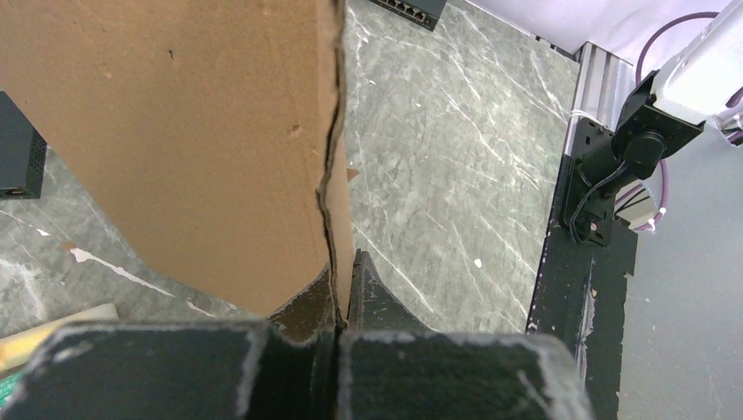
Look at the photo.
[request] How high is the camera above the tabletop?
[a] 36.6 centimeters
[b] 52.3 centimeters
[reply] [a] 36.6 centimeters
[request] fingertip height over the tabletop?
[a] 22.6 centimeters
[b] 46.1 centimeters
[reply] [a] 22.6 centimeters
